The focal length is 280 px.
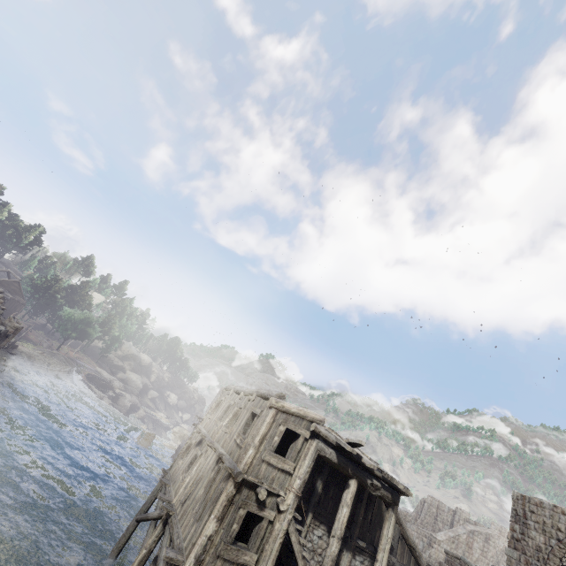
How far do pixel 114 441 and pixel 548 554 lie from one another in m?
40.8

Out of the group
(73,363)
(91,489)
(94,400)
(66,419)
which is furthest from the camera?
(73,363)

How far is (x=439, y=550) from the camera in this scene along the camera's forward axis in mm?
30875

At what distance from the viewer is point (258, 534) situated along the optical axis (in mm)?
9461

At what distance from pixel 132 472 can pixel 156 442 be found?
2014 cm

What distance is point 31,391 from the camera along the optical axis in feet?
109

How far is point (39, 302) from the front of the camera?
7031 cm

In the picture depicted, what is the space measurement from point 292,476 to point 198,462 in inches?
207

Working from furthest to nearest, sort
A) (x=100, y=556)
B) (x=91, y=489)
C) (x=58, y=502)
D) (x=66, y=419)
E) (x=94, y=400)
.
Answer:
(x=94, y=400) → (x=66, y=419) → (x=91, y=489) → (x=58, y=502) → (x=100, y=556)

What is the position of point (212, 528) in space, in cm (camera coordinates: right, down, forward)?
(-222, 774, 892)

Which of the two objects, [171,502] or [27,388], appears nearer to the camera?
[171,502]

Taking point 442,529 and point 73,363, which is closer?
point 442,529

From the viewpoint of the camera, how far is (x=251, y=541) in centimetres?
948

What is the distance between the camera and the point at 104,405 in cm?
5066

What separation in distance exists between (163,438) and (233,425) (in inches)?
2052

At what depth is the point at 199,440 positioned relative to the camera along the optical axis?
15.7 meters

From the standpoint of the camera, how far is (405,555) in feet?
44.3

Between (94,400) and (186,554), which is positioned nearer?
(186,554)

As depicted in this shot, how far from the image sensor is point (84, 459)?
2561cm

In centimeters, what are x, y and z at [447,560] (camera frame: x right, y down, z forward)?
(1116, 1877, 1916)

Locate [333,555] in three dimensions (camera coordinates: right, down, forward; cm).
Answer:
(180, 968, 1004)

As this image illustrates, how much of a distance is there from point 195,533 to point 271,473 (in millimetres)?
3006

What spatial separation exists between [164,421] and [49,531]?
53378 mm
